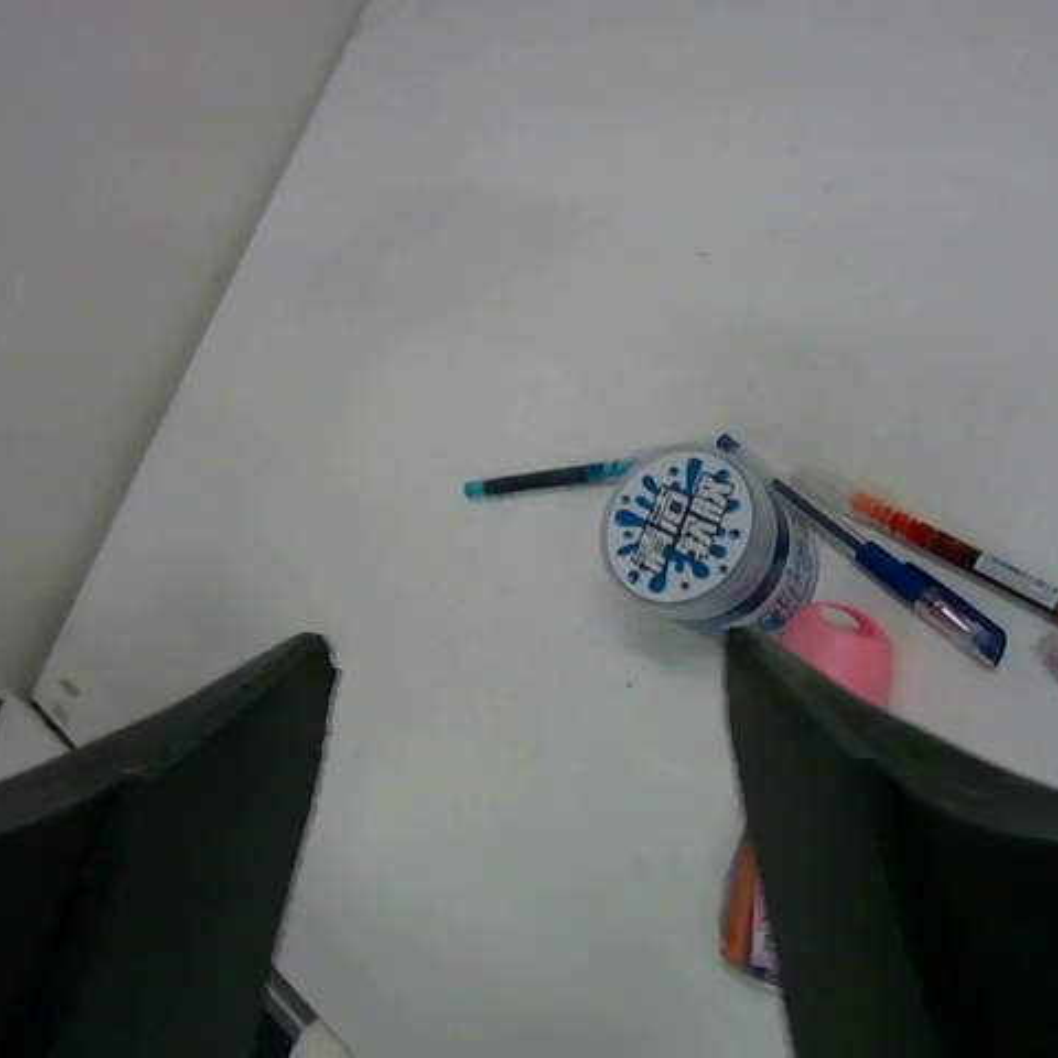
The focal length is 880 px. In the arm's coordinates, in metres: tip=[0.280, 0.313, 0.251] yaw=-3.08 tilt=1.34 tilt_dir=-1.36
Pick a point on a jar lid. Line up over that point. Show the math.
Jar lid: pixel (691, 536)
Where the gripper would land: (867, 795)
Gap right in the picture ≈ -0.031 m
Gap up in the picture ≈ 0.086 m
Picture right, in the arm's axes = (cos(yaw), sin(yaw)) = (cos(-3.08), sin(-3.08)) = (-0.998, -0.062)
Picture up, in the arm's axes = (-sin(yaw), cos(yaw)) = (0.062, -0.998)
Move = gap right * picture right + gap up * picture up = -0.031 * (-0.998, -0.062) + 0.086 * (0.062, -0.998) = (0.036, -0.084) m
Goal = tip + move = (0.280, 0.313) + (0.036, -0.084) = (0.316, 0.229) m
Length of the move = sqrt(0.036^2 + (-0.084)^2) = 0.091 m
Lined up before moving (within 0.02 m)? 0.091 >= 0.02, so no
